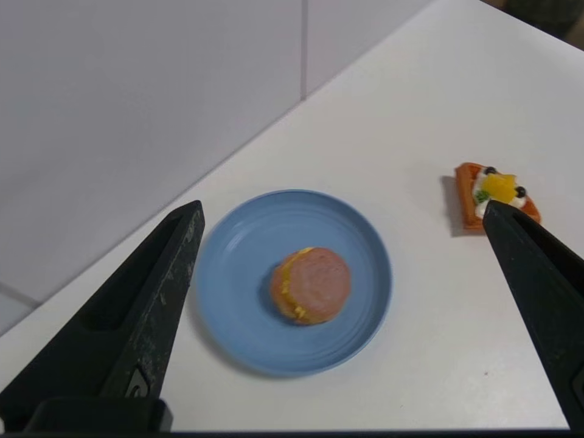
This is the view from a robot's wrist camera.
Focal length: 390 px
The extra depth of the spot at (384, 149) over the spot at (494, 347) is 0.127 m.
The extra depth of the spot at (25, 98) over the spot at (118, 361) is 0.217 m.
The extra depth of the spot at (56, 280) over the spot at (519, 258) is 0.317 m.
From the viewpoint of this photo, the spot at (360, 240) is 0.430 m away.
